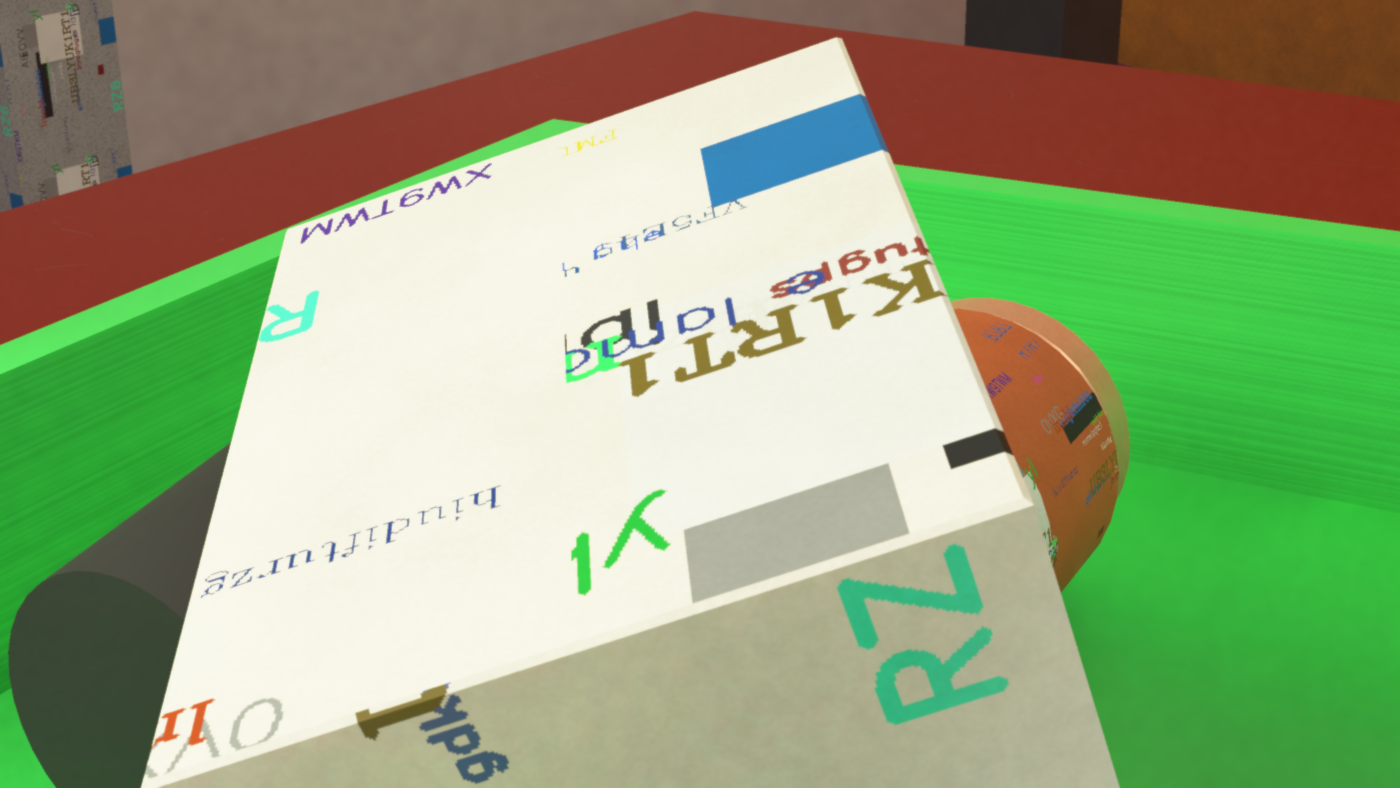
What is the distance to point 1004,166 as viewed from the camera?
0.841m

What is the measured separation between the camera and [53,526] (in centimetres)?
44.2

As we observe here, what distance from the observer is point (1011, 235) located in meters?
0.543

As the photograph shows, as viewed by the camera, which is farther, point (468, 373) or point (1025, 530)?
point (468, 373)

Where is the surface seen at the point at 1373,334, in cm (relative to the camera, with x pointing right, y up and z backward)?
(17.3, 1.5, -50.4)

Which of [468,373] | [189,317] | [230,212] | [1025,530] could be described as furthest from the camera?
[230,212]

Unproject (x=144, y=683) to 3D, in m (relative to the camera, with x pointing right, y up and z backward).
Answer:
(-0.096, -0.050, -0.339)

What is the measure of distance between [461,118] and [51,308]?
28.7 cm

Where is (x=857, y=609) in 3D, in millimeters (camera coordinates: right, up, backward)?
(17, -23, -207)

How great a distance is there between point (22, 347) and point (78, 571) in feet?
0.374

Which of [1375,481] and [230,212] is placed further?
[230,212]

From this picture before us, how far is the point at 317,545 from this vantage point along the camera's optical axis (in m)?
0.243

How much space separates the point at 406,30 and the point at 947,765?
3543mm

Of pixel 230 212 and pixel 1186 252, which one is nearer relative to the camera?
pixel 1186 252

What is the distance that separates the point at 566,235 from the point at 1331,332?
281 millimetres

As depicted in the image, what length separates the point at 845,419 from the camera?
227 mm

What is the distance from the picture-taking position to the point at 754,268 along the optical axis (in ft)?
0.874

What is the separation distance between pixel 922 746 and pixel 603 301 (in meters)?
0.085

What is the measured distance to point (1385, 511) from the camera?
1.697 ft

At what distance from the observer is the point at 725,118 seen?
0.314 m

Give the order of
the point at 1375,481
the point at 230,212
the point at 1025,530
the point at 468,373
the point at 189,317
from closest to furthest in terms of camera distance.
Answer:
1. the point at 1025,530
2. the point at 468,373
3. the point at 189,317
4. the point at 1375,481
5. the point at 230,212

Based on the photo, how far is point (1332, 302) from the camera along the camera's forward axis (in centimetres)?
50.6

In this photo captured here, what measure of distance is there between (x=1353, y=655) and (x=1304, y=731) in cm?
3.8
